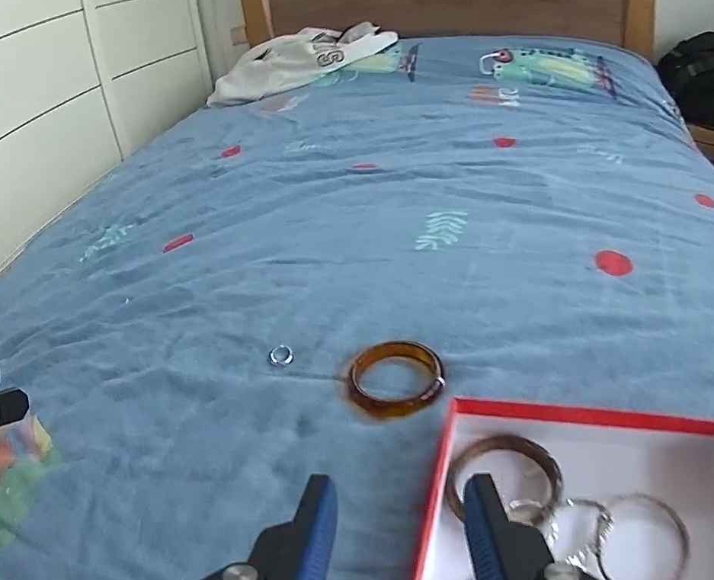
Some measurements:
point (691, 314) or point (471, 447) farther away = point (691, 314)
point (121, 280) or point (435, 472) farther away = point (121, 280)
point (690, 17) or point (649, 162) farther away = point (690, 17)
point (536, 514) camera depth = 25.2 cm
